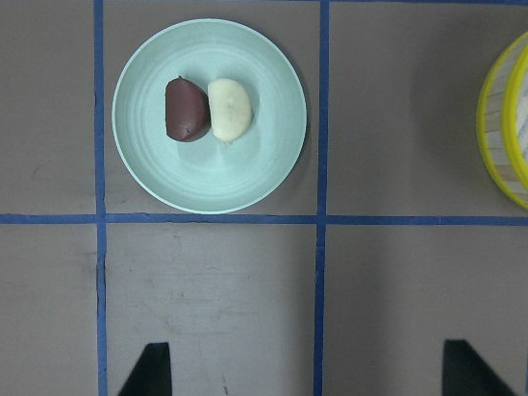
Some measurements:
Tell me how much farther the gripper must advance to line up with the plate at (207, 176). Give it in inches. 13.0 inches in the pointing direction.
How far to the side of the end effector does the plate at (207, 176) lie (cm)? My estimate is 8.0 centimeters to the left.
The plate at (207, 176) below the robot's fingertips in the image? No.
